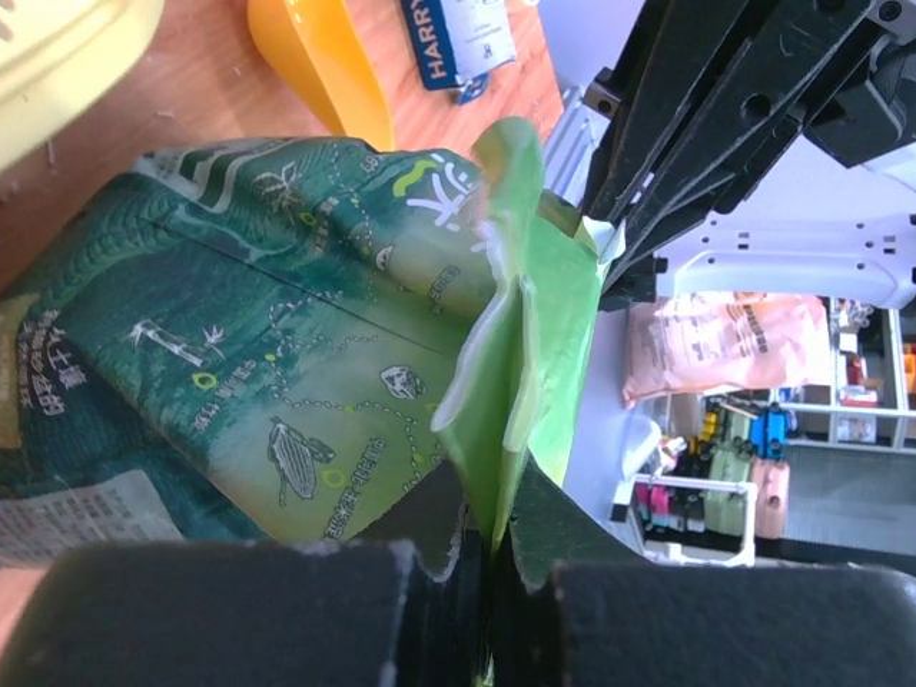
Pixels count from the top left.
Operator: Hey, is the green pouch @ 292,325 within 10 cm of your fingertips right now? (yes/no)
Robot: yes
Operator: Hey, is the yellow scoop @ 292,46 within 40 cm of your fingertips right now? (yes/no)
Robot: yes
